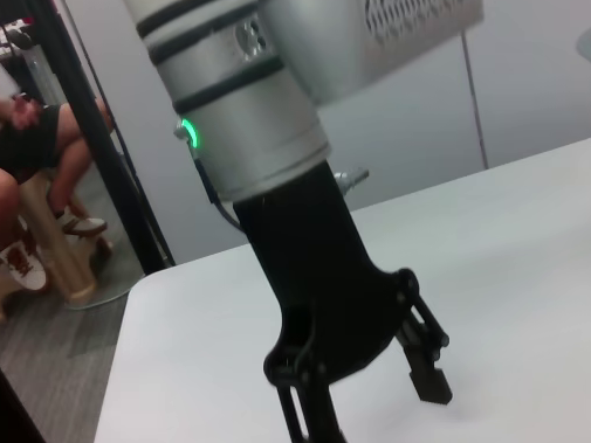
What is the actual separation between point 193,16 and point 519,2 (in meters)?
0.502

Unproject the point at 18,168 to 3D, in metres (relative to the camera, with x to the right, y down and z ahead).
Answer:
(-0.790, -0.151, 2.058)

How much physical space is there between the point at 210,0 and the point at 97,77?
51.5cm

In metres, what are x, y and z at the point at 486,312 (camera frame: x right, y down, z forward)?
(0.132, 0.063, 0.489)

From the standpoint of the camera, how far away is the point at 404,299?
1.119 ft

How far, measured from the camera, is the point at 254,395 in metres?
0.484

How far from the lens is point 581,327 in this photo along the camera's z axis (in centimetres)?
44.8

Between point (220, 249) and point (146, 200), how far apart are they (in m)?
0.103

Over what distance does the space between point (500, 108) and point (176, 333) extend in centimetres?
40.8

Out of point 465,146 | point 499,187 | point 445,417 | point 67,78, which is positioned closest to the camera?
point 445,417

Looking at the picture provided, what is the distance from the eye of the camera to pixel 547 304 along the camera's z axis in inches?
18.78

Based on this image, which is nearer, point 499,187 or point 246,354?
point 246,354

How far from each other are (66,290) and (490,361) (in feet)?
6.320

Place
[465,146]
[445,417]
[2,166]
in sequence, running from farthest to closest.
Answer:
[2,166], [465,146], [445,417]

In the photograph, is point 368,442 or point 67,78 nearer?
point 368,442

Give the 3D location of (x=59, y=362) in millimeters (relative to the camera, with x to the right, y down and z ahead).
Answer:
(-638, 383, 1958)

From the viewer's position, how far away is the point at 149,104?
2.486ft

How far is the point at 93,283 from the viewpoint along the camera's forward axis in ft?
7.318

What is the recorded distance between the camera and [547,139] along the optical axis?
0.753 metres

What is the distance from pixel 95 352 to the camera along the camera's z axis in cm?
195.5

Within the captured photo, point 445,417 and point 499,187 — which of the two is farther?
point 499,187

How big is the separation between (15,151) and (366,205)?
1549 millimetres

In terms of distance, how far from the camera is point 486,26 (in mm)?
701
